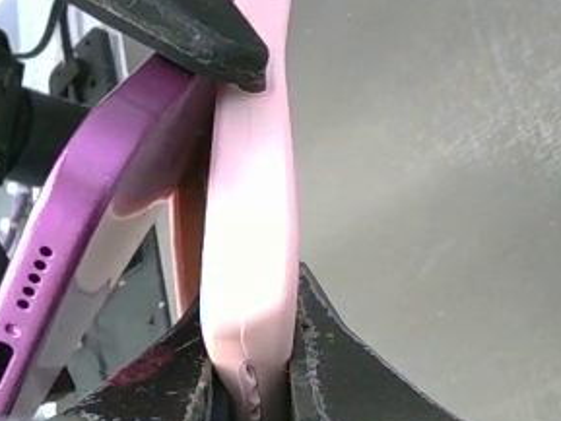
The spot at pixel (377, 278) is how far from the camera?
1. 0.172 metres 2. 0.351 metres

2.

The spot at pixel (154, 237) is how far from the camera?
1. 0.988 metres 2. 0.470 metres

2.

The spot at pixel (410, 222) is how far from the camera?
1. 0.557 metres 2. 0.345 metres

2.

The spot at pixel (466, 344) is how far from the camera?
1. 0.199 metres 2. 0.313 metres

2.

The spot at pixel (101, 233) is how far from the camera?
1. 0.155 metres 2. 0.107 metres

2.

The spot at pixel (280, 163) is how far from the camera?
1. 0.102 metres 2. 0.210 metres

1.

